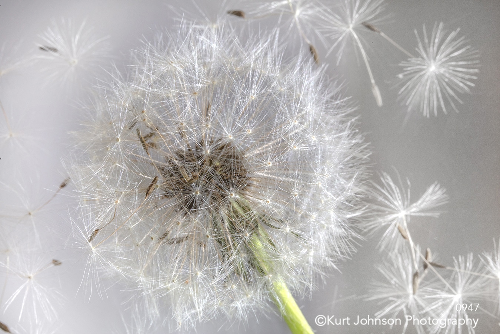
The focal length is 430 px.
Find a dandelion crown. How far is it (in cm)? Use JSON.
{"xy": [218, 176], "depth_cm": 6.0}
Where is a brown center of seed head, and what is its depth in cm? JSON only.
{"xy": [203, 176], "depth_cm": 6.0}
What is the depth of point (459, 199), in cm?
7.5
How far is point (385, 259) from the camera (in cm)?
7.4
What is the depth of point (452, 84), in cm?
7.5
